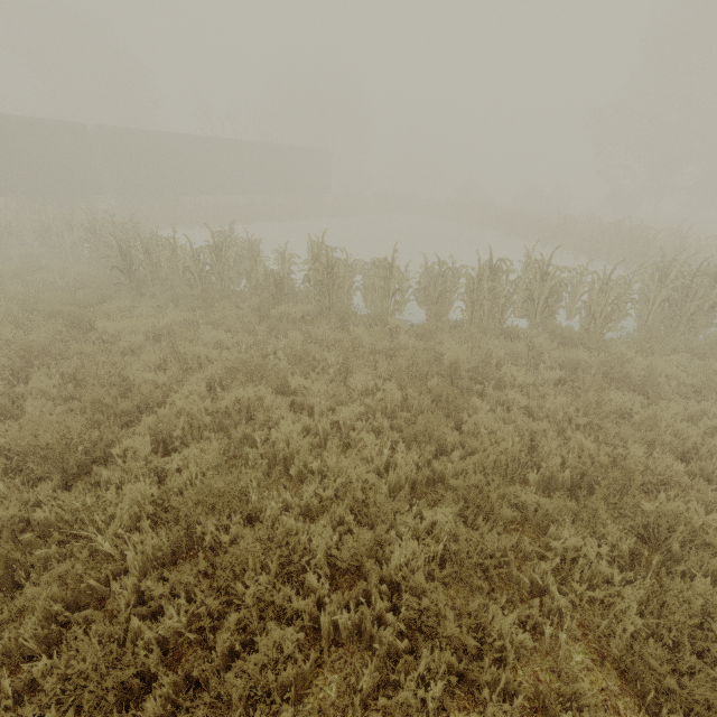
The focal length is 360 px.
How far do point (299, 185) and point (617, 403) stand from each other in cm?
3289

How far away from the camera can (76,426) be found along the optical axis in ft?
13.7

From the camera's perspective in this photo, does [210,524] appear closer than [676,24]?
Yes

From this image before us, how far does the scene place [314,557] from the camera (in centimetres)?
317

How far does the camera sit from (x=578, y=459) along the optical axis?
4.19 meters

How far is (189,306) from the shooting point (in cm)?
920

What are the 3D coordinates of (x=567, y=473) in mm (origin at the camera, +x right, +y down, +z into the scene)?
(2327, 1279, 3992)

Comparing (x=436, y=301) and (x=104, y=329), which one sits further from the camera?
(x=436, y=301)

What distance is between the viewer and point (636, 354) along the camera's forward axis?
6.53 meters

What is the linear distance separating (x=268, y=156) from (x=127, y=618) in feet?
107

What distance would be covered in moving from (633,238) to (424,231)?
15012 millimetres

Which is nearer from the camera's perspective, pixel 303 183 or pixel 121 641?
pixel 121 641

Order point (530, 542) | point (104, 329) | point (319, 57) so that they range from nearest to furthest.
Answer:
point (530, 542) < point (104, 329) < point (319, 57)

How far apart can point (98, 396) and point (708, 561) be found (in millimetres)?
6805

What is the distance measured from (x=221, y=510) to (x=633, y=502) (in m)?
4.11

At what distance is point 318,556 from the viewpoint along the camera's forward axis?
9.87 feet

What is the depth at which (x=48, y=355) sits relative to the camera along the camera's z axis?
6.08 m

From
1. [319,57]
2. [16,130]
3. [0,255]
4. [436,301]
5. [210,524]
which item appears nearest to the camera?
[210,524]

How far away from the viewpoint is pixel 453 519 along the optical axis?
11.0 feet

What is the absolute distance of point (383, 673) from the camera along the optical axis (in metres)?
2.57
